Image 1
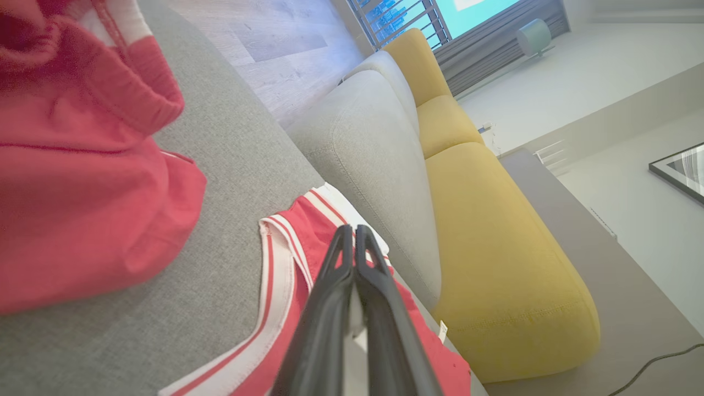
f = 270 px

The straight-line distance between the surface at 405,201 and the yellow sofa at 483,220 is 41.9 centimeters.
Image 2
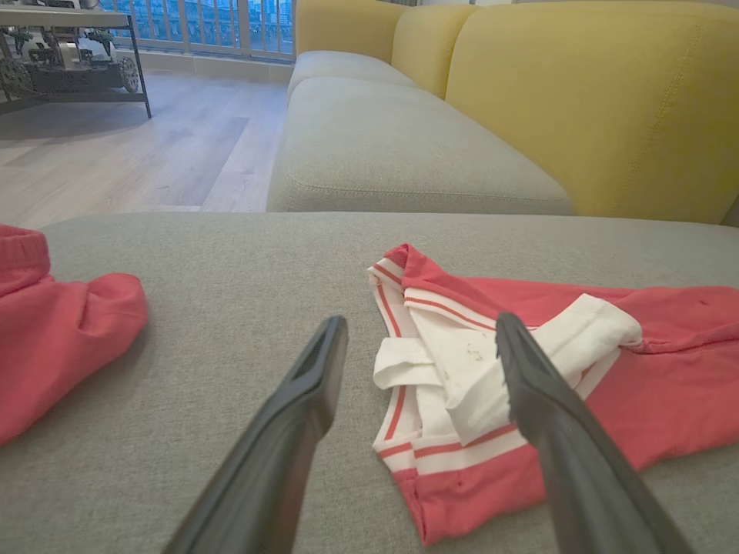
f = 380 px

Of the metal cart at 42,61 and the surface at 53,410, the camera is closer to the surface at 53,410.
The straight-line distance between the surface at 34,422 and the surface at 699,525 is 34.2 centimeters.
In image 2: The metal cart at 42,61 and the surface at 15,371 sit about 298.1 centimeters from each other.
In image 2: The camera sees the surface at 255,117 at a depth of 230.6 centimeters.
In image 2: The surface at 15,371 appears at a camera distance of 19.1 centimeters.
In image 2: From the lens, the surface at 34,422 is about 19.8 centimeters away.
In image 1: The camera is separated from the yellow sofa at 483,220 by 94.2 centimeters.
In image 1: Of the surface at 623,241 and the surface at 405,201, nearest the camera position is the surface at 405,201.
